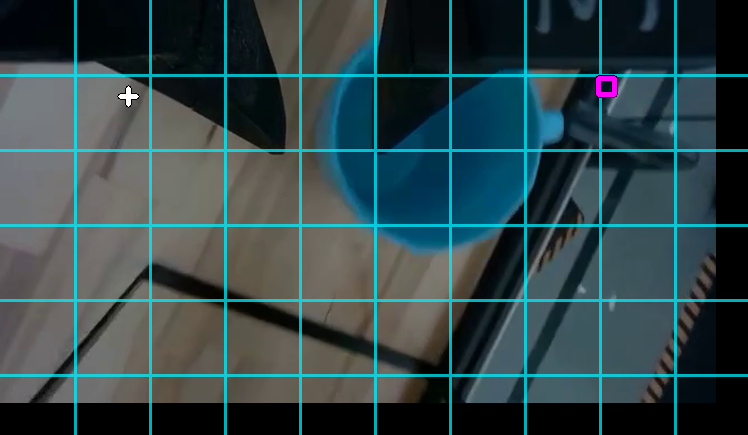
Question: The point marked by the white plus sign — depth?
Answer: approximately 18 cm

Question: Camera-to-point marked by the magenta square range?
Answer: approximately 24 cm

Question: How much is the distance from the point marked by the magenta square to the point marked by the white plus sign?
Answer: approximately 29 cm

